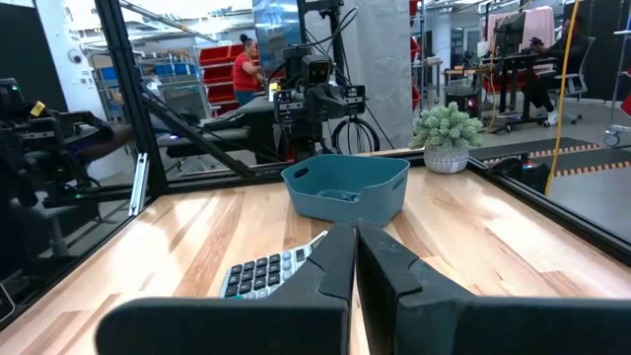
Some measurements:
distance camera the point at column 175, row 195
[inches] about 30.1 inches
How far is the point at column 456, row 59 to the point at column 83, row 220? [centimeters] about 525.9 centimeters
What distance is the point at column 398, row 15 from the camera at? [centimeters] about 215.4 centimeters
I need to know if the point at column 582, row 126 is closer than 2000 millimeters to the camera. no
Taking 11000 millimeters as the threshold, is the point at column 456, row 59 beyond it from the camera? no
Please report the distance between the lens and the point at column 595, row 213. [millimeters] about 2105 millimeters
